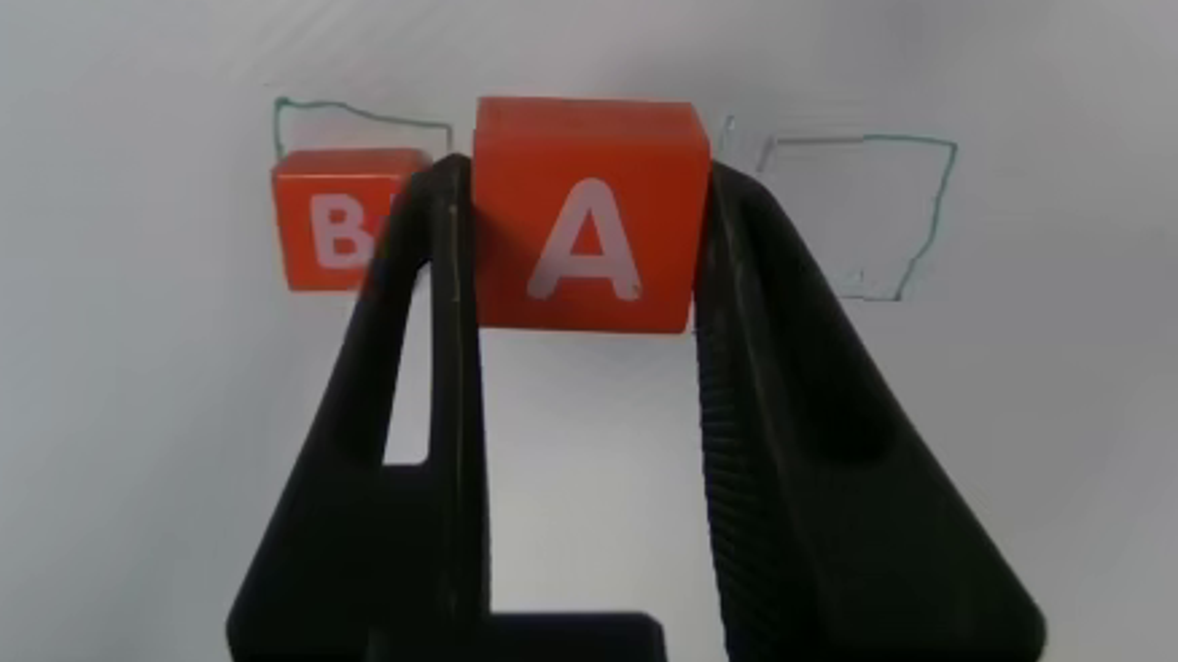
Prompt: Let's figure out how wide the block at (587, 168) is. In cm, please. A rough figure will do. Leave out the unit.
Response: 3

